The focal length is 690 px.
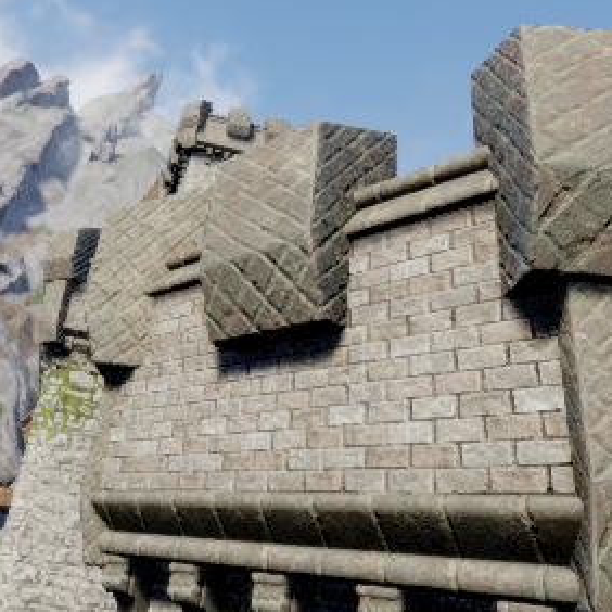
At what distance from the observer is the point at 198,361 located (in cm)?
688

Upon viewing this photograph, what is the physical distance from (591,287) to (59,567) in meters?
20.4

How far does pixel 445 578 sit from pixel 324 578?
3.27 ft

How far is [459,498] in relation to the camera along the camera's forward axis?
4.68m

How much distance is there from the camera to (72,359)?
23.0 meters

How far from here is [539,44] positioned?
185 inches

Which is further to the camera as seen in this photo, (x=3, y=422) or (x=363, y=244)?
(x=3, y=422)

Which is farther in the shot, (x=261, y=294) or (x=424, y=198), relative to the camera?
(x=261, y=294)

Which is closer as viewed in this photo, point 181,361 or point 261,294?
point 261,294

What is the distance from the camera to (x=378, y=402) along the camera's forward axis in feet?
17.5

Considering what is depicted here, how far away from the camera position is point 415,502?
191 inches

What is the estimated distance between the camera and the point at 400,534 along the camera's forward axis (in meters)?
5.00

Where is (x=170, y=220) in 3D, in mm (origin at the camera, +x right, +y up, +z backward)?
(-1614, 1038, -8070)

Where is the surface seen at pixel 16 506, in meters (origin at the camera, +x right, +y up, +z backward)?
(-8.65, -5.74, -21.45)

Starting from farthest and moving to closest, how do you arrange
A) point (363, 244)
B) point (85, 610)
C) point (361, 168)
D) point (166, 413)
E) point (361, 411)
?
1. point (85, 610)
2. point (166, 413)
3. point (361, 168)
4. point (363, 244)
5. point (361, 411)

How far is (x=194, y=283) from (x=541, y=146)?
13.0 ft

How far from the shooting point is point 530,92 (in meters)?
4.55

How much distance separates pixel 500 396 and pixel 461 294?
0.77 metres

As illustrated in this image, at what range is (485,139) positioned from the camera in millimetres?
5480

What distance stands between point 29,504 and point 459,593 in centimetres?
1950

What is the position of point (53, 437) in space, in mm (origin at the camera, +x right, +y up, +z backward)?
(-7901, -3901, -22143)

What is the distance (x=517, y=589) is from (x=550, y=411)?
3.24 feet

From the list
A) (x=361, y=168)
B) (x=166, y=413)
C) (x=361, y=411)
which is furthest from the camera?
(x=166, y=413)
